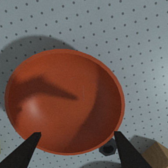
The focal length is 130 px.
### how far away is pixel column 24, row 40 from the camera in this shot
[mm] Reply in plain English.
I'd estimate 123 mm.

### I need to know which of pixel column 145, row 4 and the cube at column 161, row 157 is farther from the camera. Reply in plain English.
The cube at column 161, row 157 sits farther back.

### Is it pixel column 20, row 57 or the nut at column 109, row 148 that's closer to the camera? Reply in plain English.
Pixel column 20, row 57 is closer.

### For this image, determine the depth of the bowl at column 65, row 101. [mm] Reply in plain English.
Depth: 138 mm.

### From where this photo was taken, how far away is pixel column 26, row 110? [mm] Reply in plain English.
The camera is 132 mm from pixel column 26, row 110.

### Depth of pixel column 100, row 32 from the viewer? [mm] Reply in plain English.
Looks like 118 mm.

